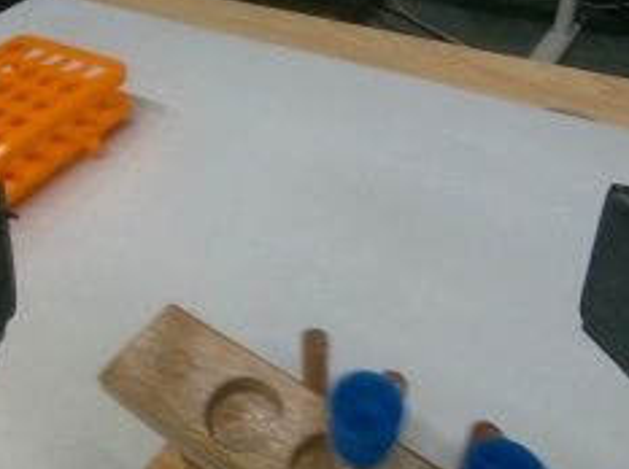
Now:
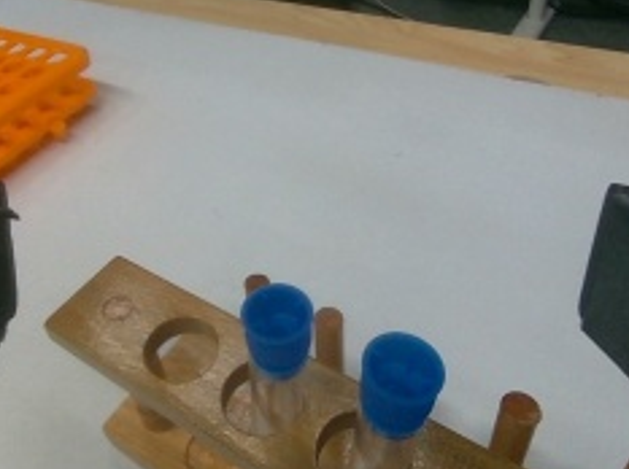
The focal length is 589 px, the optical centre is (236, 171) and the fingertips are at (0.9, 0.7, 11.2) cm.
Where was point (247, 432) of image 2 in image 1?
out of view
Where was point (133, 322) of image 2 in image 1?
[191, 379]
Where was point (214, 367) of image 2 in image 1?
[278, 436]
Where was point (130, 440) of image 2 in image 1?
out of view
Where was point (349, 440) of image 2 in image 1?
out of view
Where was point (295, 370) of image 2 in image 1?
[376, 460]
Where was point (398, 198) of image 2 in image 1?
[437, 231]
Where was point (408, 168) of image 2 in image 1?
[449, 201]
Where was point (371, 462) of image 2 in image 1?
out of view
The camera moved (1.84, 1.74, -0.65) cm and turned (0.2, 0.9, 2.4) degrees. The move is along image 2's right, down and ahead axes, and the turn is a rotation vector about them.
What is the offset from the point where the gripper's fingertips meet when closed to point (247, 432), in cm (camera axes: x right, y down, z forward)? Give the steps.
Match in image 1: out of view, so can't triangulate
Depth by eye ≈ 15.4 cm
Right of the camera = (x - centre x) · depth / focal length = (247 - 236) · 15.4 / 589 = 0.3 cm
Down from the camera = (y - centre y) · depth / focal length = (432 - 171) · 15.4 / 589 = 6.8 cm
From the fingertips = (right, down, depth) - fingertips = (0.3, 6.8, 15.4) - (0.9, 0.7, 11.2) = (-0.6, 6.1, 4.2) cm
Between the fingers? no
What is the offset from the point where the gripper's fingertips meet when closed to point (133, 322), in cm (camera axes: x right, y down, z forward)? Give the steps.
Match in image 1: (191, 379)
Lens distortion: small
With the camera's turn undone = (191, 379) rotated by (-0.2, -0.9, -2.4) degrees = (190, 383)
Shift in y = 383 - 322 = 61 px
Pixels from centre = 383 - 171 = 212 px
Depth = (focal length · move down - pixels from centre · move ahead) / shift = (589 · 1.74 - 212 · (-0.65)) / 61 = (1024.86 - (-137.8)) / 61 = 1162.66 / 61 = 19.1 cm
Right of the camera = (x - centre x) · depth / focal length = (133 - 236) · 19.1 / 589 = -3.3 cm
Down from the camera = (y - centre y) · depth / focal length = (322 - 171) · 19.1 / 589 = 4.9 cm
From the fingertips = (right, down, depth) - fingertips = (-3.3, 4.9, 19.1) - (0.9, 0.7, 11.2) = (-4.2, 4.2, 7.9) cm
Between the fingers? no
